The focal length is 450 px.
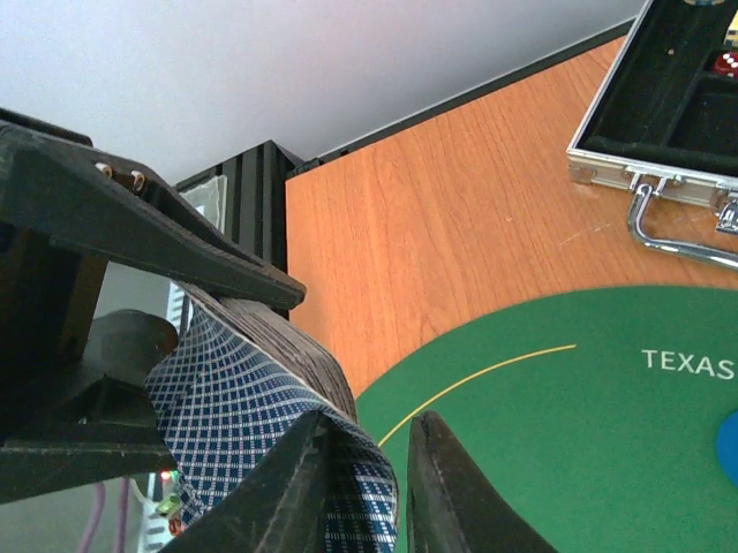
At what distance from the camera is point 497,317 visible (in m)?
0.311

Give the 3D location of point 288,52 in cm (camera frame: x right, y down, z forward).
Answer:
(-7.5, -21.0, 42.4)

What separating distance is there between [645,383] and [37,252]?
0.291m

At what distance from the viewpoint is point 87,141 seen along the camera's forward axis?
152mm

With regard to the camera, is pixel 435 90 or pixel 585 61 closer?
pixel 585 61

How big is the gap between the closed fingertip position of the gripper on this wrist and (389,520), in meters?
0.018

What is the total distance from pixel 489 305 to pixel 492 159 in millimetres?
130

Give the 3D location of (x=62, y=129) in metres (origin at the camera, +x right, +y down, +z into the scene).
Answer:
(-0.099, -0.047, 0.145)

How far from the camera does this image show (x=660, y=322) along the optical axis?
26.7 centimetres

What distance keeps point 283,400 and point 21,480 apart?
76 millimetres

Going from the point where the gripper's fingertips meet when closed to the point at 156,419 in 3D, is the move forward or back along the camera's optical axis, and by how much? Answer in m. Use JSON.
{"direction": "forward", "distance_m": 0.039}

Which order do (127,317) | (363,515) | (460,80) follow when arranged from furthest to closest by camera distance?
(460,80), (127,317), (363,515)

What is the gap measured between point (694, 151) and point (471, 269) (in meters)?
0.154

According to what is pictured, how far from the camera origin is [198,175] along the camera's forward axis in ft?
1.778

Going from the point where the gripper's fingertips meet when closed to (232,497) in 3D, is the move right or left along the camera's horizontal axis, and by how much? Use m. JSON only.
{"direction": "left", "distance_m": 0.020}

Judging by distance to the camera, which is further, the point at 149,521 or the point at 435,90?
the point at 435,90

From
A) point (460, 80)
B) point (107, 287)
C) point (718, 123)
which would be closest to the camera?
point (718, 123)

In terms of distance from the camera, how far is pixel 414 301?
346mm

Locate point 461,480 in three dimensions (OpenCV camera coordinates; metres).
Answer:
(0.013, 0.029, 0.063)

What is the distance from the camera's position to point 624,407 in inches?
10.08

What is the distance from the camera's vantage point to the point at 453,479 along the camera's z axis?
0.064m

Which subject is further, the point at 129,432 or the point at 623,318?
the point at 623,318

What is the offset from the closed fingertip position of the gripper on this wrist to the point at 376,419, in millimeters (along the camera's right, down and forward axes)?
(4, 70, 221)

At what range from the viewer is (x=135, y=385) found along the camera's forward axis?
0.148 m

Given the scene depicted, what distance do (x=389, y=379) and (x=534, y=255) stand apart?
0.449 ft

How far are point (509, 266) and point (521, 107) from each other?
150 mm

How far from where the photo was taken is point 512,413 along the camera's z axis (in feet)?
0.920
